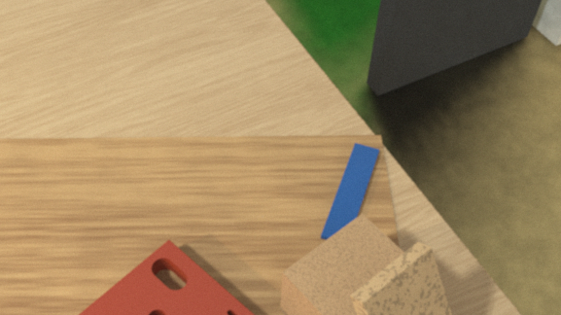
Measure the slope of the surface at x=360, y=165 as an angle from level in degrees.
0
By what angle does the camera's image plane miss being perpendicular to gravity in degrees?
39
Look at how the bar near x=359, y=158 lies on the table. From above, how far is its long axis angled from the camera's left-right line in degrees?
71
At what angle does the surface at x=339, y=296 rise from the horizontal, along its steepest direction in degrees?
0
